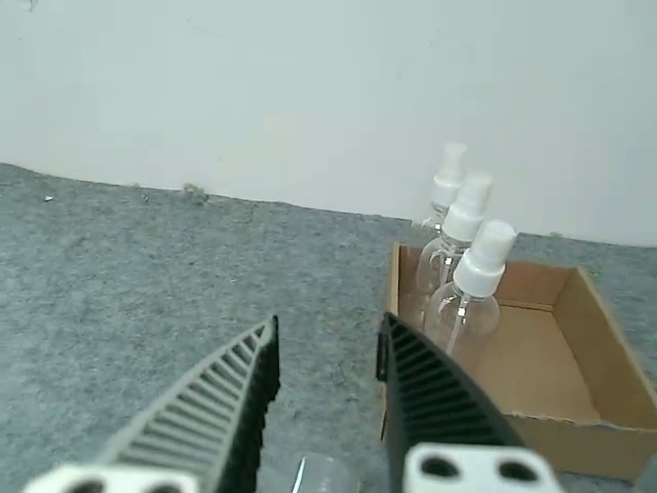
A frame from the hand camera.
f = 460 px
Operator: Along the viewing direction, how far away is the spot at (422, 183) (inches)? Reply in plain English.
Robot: The distance between the lens and the spot at (422, 183) is 19.7 in.
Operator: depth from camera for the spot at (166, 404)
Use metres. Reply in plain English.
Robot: Looking through the camera, the spot at (166, 404) is about 0.091 m away.
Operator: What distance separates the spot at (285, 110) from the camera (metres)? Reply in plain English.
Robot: The spot at (285, 110) lies at roughly 0.469 m from the camera.
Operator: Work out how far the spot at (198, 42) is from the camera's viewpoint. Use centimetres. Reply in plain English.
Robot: In camera coordinates, the spot at (198, 42) has a depth of 44.0 cm.
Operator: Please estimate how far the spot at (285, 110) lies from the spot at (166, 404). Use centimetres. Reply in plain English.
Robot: A string stretched from the spot at (285, 110) to the spot at (166, 404) would measure 41.5 cm.
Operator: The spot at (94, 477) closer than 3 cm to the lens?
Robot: no
